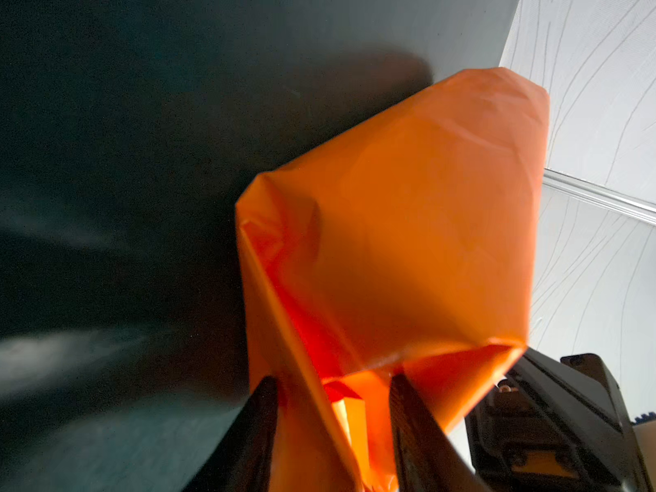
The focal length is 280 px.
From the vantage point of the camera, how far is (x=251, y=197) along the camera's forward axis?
0.078 meters

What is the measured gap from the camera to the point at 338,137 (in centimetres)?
10.0

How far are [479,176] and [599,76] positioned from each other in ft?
1.954

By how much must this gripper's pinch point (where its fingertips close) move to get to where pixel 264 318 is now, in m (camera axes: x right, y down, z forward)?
(-0.021, -0.029, -0.015)

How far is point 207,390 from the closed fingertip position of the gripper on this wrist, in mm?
50

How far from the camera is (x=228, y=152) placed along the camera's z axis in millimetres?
70

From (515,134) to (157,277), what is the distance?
0.505 feet

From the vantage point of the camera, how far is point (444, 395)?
0.262 ft

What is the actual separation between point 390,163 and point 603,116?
685 millimetres

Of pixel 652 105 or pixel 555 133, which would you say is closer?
pixel 652 105

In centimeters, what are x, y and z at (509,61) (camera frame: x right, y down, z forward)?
(34.5, -32.8, 50.4)

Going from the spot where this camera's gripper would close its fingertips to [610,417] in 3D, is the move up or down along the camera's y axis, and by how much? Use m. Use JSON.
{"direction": "down", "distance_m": 0.024}

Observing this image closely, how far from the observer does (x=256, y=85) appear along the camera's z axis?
0.069 metres

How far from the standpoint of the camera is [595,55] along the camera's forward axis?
0.431m

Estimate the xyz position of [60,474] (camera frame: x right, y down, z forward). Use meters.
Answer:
(-0.064, 0.051, 0.069)

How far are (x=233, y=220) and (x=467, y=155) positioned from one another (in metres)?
0.090

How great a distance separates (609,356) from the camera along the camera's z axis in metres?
0.603

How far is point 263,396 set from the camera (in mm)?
83

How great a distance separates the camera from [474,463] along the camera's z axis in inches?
5.51

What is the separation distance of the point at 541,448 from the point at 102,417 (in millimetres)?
175

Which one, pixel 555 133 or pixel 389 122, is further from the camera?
pixel 555 133

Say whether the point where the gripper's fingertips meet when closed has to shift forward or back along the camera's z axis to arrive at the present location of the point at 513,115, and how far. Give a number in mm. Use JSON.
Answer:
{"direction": "forward", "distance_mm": 40}

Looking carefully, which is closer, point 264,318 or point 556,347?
point 264,318

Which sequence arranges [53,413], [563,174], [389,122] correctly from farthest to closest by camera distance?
[563,174], [389,122], [53,413]

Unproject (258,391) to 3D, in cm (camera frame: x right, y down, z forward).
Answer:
(-2.1, 4.1, 8.6)

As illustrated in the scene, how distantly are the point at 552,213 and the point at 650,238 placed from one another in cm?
19.4

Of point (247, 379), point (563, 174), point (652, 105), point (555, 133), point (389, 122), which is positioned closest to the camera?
point (389, 122)
